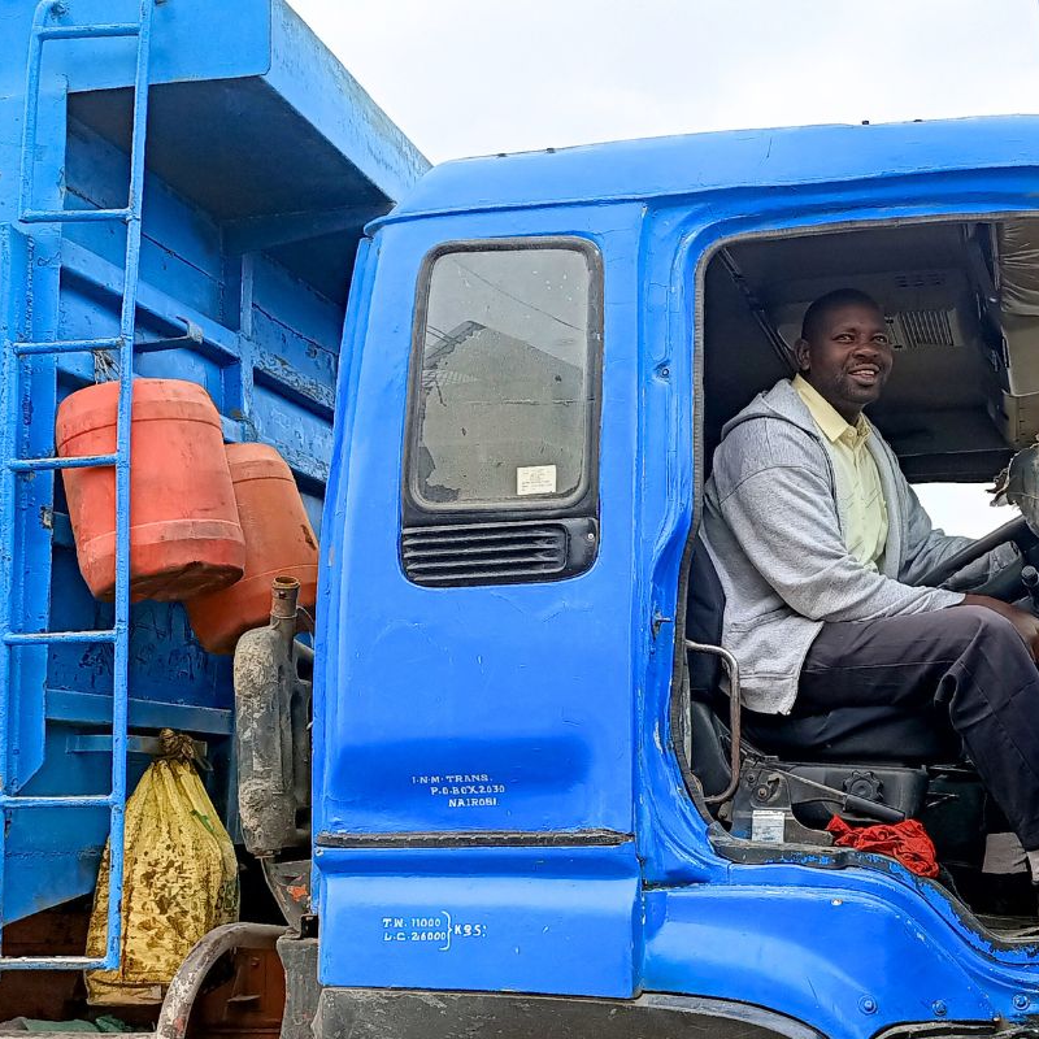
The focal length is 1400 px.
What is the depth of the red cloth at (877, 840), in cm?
261.9
